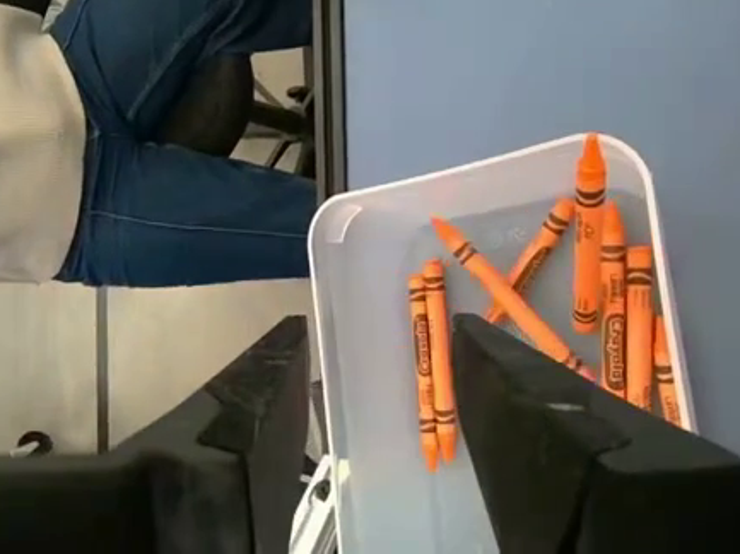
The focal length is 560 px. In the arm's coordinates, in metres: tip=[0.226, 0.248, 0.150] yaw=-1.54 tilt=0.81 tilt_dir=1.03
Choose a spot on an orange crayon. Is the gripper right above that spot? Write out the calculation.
Orange crayon: pixel (554, 223)
Spot straight below the gripper: (601, 307)
Error right in the picture ~ -0.018 m
Error up in the picture ~ 0.033 m
Picture right, in the arm's axes = (cos(yaw), sin(yaw)) = (cos(-1.54), sin(-1.54)) = (0.031, -1.000)
Picture up, in the arm's axes = (-sin(yaw), cos(yaw)) = (1.000, 0.031)
Move = error right * picture right + error up * picture up = -0.018 * (0.031, -1.000) + 0.033 * (1.000, 0.031) = (0.032, 0.019) m
Target = tip + move = (0.226, 0.248) + (0.032, 0.019) = (0.258, 0.267) m
Distance to move = sqrt(0.032**2 + 0.019**2) = 0.037 m
Lined up (within 0.02 m)? 0.037 >= 0.02, so no
